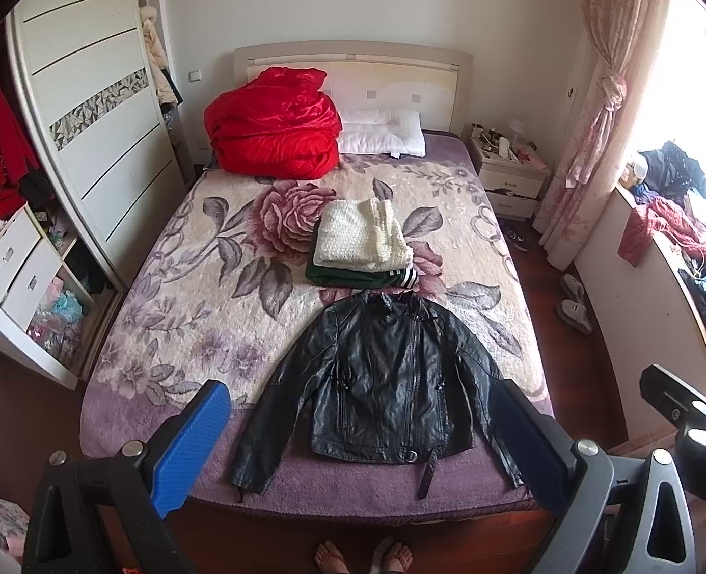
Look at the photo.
**Estimate the distance that separates the black jacket at column 383, row 382 and the bed at column 194, row 300.**
The black jacket at column 383, row 382 and the bed at column 194, row 300 sit about 558 mm from each other.

**In this picture, how far from the camera is the black jacket at column 383, row 382?**
Along the camera's viewing axis, the black jacket at column 383, row 382 is 648 mm out.

**Along the camera's viewing axis, how much farther is the spot at pixel column 378, row 163 than the bed at column 194, row 300?**
The depth offset of the spot at pixel column 378, row 163 relative to the bed at column 194, row 300 is 447 mm.

